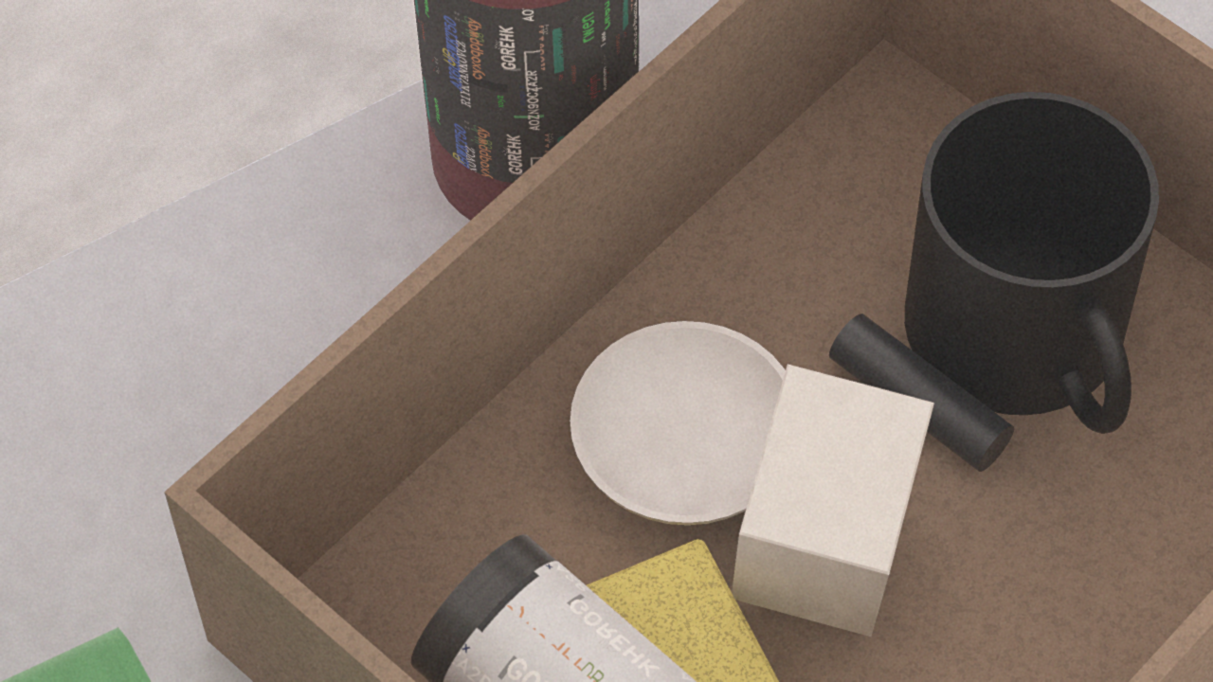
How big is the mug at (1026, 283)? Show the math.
True span ~ 12.9 cm
Endpoints: (1008, 414), (1053, 93)
Apparent span = sqrt((1053 - 1008)**2 + (414 - 93)**2) = 324 px
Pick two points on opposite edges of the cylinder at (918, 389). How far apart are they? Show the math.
True span ~ 8.0 cm
Endpoints: (840, 330), (1001, 452)
Apparent span = sqrt((1001 - 840)**2 + (452 - 330)**2) = 202 px
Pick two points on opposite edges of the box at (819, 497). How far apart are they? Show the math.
True span ~ 5.4 cm
Endpoints: (754, 480), (903, 520)
Apparent span = sqrt((903 - 754)**2 + (520 - 480)**2) = 154 px
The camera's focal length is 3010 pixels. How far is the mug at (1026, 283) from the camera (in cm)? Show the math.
Distance from the camera = focal length * true span / apparent span = 3010 * 12.9 / 324 = 119.8 cm
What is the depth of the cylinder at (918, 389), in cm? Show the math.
Distance from the camera = focal length * true span / apparent span = 3010 * 8.0 / 202 = 119.2 cm
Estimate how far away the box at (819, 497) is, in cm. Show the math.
Distance from the camera = focal length * true span / apparent span = 3010 * 5.4 / 154 = 105.5 cm
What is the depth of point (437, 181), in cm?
126.1
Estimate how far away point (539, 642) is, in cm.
103.5
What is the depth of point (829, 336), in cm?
121.7
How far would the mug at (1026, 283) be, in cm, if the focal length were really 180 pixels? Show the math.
Distance from the camera = focal length * true span / apparent span = 180 * 12.9 / 324 = 7.2 cm
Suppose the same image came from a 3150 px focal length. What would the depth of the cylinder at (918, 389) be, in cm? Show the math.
Distance from the camera = focal length * true span / apparent span = 3150 * 8.0 / 202 = 124.8 cm
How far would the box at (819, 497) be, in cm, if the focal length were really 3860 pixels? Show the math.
Distance from the camera = focal length * true span / apparent span = 3860 * 5.4 / 154 = 135.4 cm
